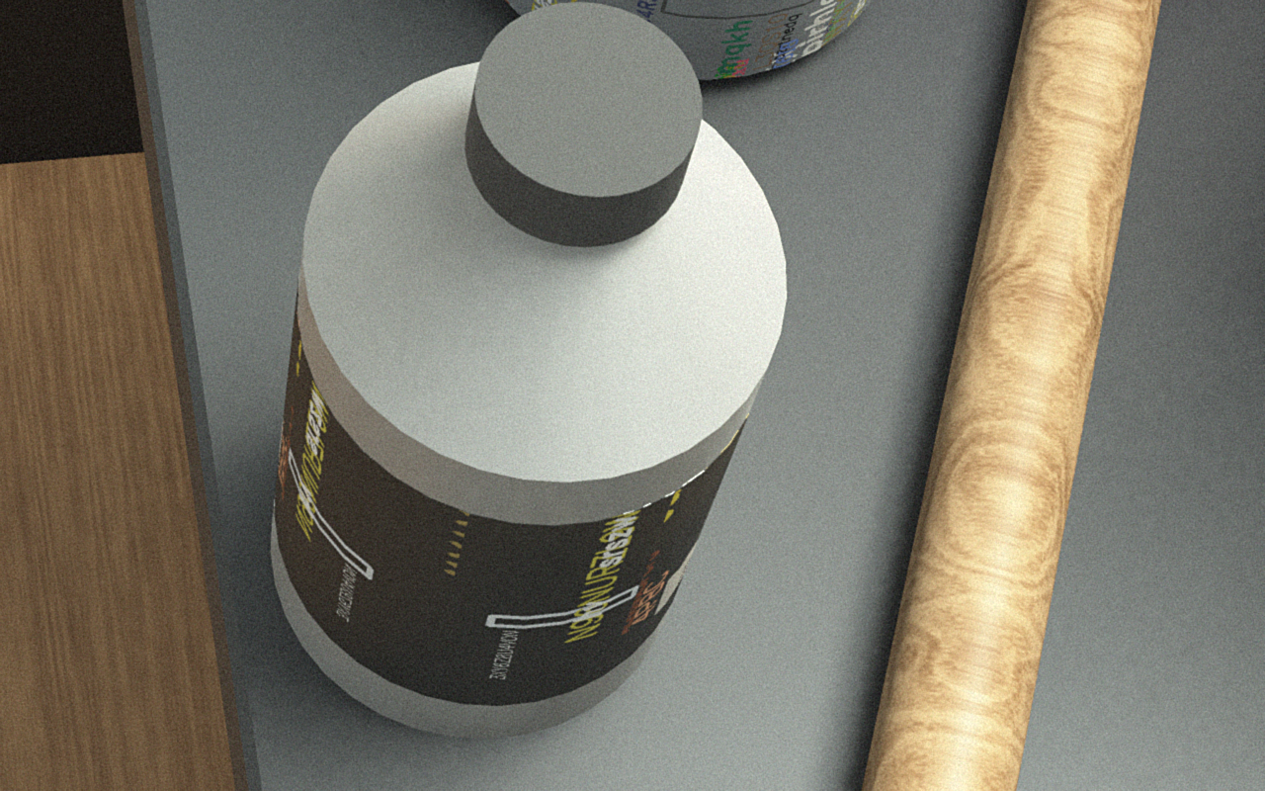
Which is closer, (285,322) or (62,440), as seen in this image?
(285,322)

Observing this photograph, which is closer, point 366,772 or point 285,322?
point 366,772

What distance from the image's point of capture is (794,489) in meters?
0.537

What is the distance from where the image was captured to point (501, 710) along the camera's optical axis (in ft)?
1.627

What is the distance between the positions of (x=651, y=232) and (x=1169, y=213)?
193 mm

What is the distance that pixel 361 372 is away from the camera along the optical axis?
1.382 feet

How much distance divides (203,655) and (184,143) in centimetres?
77.8

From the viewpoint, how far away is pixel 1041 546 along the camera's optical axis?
513 millimetres

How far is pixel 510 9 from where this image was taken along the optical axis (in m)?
0.574

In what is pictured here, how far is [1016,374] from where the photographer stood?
52.5cm

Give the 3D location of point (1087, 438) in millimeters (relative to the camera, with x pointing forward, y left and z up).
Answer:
(551, -82, -8)

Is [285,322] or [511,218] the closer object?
[511,218]

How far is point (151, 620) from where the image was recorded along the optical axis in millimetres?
1310

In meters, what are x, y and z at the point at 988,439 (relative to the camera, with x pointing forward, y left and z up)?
(0.519, -0.061, -0.007)

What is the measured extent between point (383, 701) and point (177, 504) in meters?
0.850

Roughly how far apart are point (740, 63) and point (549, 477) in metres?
0.164

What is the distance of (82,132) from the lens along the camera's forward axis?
1390mm
